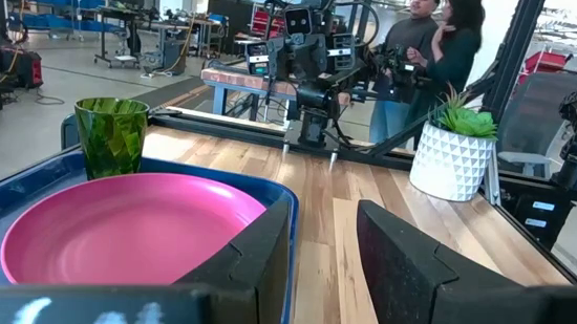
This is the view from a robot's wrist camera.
[request] In this picture, how far from the camera is the spot at (89, 178)? [inches] No need to be exact. Number only.
[reply] 18
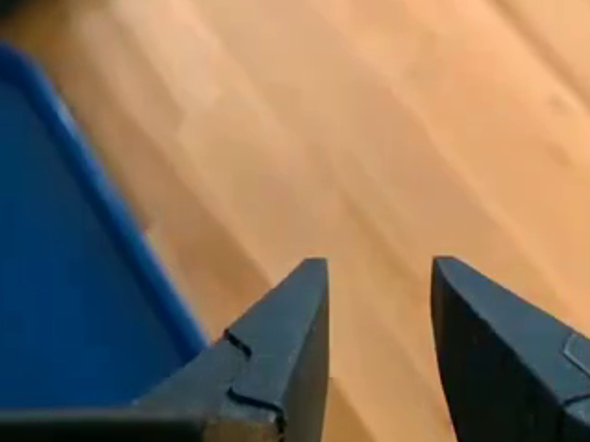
[request] In this picture, how far from the camera is the spot at (400, 167)? [inches] No need to be exact. Number only.
[reply] 15
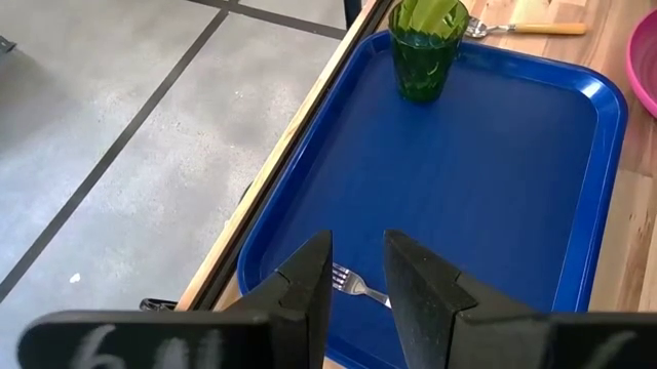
[request] In this picture, how far from the camera is the spot at (427, 295)? [inches] No need to be exact. Number only.
[reply] 3
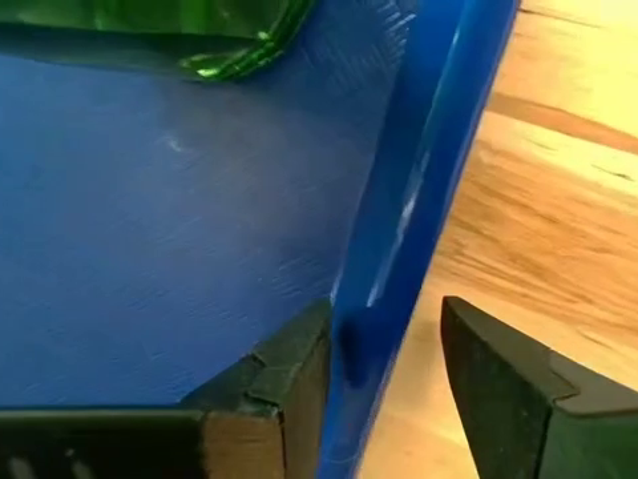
[request] In this picture, how far from the camera is the spot at (431, 454)? [inches] No need to be exact. Number only.
[reply] 5
